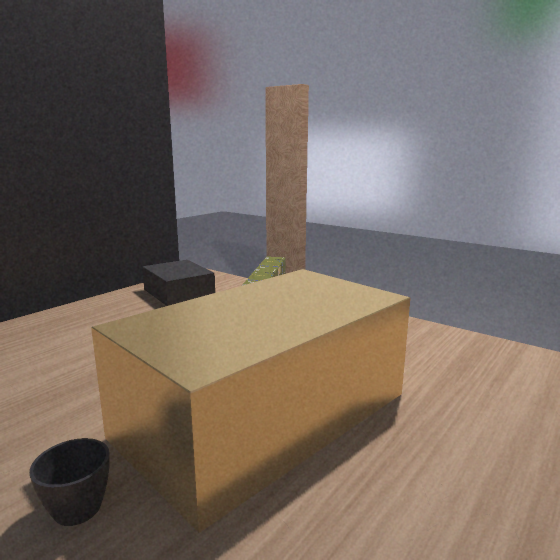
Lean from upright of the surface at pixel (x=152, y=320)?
around 90 degrees
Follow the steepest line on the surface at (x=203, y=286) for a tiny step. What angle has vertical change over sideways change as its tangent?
around 90 degrees
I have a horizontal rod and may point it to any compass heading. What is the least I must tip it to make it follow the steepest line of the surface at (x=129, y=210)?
around 90 degrees
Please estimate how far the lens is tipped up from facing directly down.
around 73 degrees
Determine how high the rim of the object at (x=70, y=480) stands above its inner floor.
around 3.7 centimetres
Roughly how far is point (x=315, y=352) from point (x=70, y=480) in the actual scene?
around 19.7 centimetres
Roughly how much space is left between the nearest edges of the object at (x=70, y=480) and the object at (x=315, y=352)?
around 2.3 centimetres
